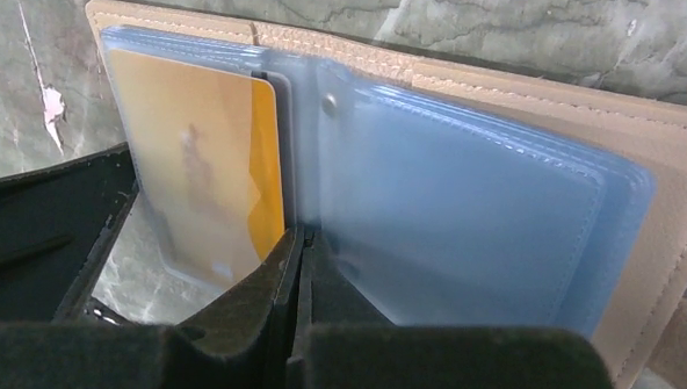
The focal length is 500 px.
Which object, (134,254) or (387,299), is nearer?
(387,299)

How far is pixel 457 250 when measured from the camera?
122 millimetres

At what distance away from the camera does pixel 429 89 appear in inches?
4.23

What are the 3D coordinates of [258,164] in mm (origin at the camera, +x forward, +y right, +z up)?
(141, -24, 9)

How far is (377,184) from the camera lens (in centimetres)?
12.5

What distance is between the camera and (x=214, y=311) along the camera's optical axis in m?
0.085

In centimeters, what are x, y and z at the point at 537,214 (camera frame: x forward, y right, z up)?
(10.8, 4.1, -0.4)

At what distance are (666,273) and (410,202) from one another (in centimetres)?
5.4

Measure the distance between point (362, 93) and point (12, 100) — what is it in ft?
0.550

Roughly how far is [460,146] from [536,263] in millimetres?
31

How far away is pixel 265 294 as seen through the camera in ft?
0.306

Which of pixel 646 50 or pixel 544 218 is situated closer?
pixel 646 50

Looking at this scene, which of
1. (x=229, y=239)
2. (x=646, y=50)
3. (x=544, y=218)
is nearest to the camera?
(x=646, y=50)

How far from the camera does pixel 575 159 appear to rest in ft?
0.324

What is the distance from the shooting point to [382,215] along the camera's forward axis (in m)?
0.129

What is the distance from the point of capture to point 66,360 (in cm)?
3.1

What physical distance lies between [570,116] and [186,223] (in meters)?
0.128

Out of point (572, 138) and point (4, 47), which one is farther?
point (4, 47)

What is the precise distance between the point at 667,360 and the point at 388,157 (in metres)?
0.077

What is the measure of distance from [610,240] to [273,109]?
8.2cm

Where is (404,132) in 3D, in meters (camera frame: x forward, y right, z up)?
(0.115, 0.014, 0.014)

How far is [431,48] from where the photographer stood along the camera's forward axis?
10.5cm

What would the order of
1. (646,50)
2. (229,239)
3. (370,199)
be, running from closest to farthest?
(646,50) → (370,199) → (229,239)
